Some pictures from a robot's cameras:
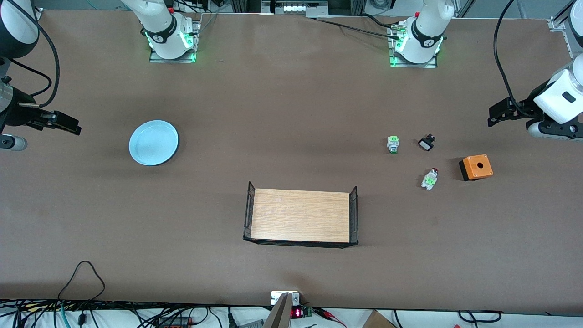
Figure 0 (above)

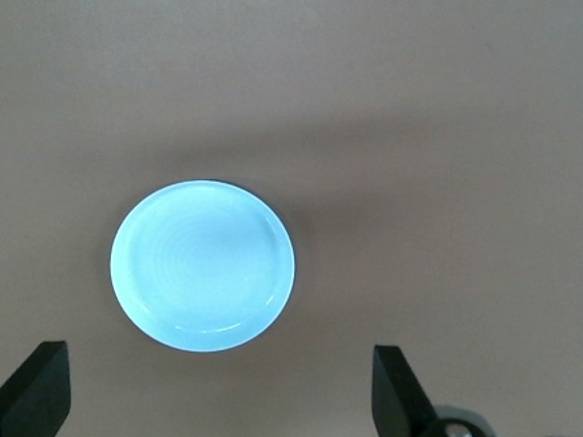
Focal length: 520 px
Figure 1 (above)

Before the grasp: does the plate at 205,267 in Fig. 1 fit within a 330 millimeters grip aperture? yes
